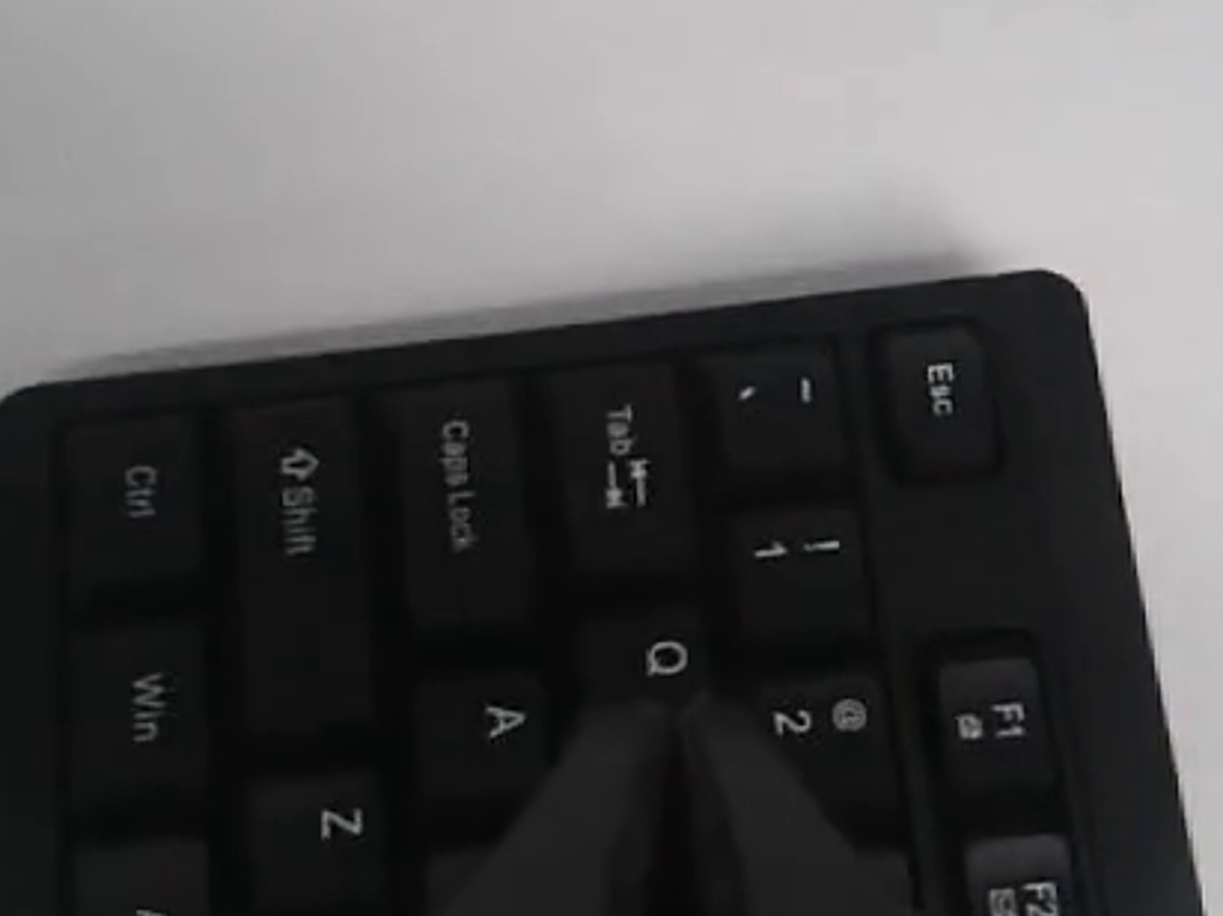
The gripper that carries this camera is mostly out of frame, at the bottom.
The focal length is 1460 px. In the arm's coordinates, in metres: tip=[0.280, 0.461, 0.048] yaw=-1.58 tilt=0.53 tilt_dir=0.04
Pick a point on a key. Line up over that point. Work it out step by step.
Key: at (293, 453)
Where the gripper would land: (667, 829)
Gap right in the picture ≈ -0.044 m
Gap up in the picture ≈ 0.044 m
Picture right, in the arm's axes = (cos(yaw), sin(yaw)) = (cos(-1.58), sin(-1.58)) = (-0.009, -1.000)
Picture up, in the arm's axes = (-sin(yaw), cos(yaw)) = (1.000, -0.009)
Move = gap right × picture right + gap up × picture up = -0.044 × (-0.009, -1.000) + 0.044 × (1.000, -0.009) = (0.044, 0.044) m
Target = tip + move = (0.280, 0.461) + (0.044, 0.044) = (0.324, 0.505) m
Distance to move = √(0.044² + 0.044²) = 0.062 m
Lined up to begin with (within 0.02 m)? 0.062 ≥ 0.02, so no
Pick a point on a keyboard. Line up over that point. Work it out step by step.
Keyboard: at (287, 617)
Where the gripper would land: (667, 829)
Gap right in the picture ≈ -0.044 m
Gap up in the picture ≈ 0.025 m
Picture right, in the arm's axes = (cos(yaw), sin(yaw)) = (cos(-1.58), sin(-1.58)) = (-0.009, -1.000)
Picture up, in the arm's axes = (-sin(yaw), cos(yaw)) = (1.000, -0.009)
Move = gap right × picture right + gap up × picture up = -0.044 × (-0.009, -1.000) + 0.025 × (1.000, -0.009) = (0.025, 0.044) m
Target = tip + move = (0.280, 0.461) + (0.025, 0.044) = (0.305, 0.505) m
Distance to move = √(0.025² + 0.044²) = 0.051 m
Lined up to begin with (within 0.02 m)? 0.051 ≥ 0.02, so no
